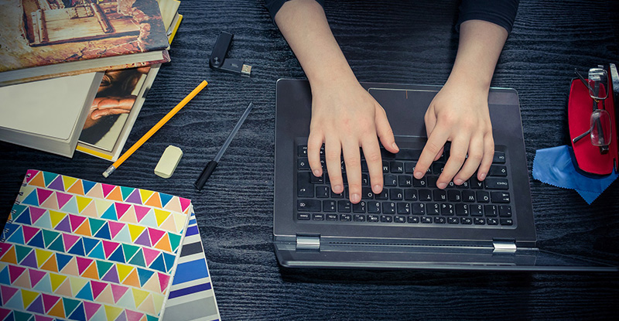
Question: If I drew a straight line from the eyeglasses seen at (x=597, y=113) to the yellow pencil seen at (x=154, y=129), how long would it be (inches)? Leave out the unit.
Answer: 23.0

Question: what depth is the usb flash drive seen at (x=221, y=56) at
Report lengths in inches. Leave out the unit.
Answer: 28.3

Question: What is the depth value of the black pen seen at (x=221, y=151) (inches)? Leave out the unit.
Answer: 27.0

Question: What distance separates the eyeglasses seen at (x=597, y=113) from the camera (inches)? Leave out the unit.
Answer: 27.2

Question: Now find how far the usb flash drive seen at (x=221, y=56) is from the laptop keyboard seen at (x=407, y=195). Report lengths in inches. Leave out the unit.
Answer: 12.3

